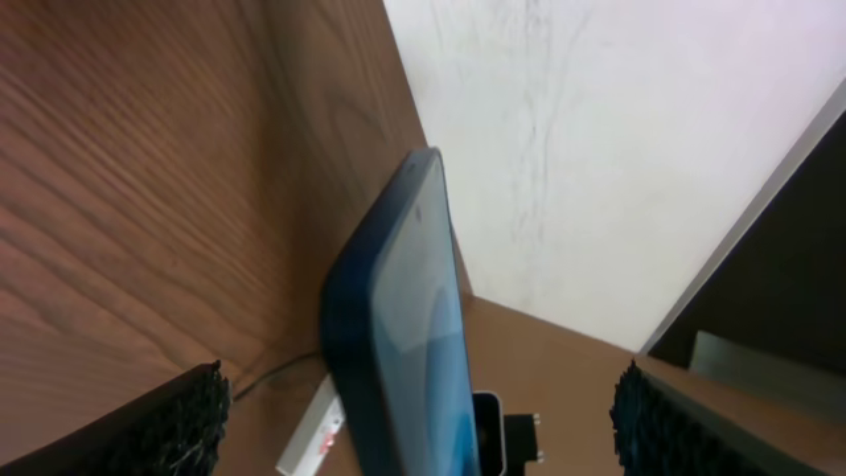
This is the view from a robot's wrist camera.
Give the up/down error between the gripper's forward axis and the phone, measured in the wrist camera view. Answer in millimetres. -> up 31
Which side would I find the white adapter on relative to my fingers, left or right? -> left
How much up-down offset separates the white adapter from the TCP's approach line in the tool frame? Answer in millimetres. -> down 335
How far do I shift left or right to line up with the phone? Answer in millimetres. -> left 4
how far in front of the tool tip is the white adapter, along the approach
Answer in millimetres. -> 254
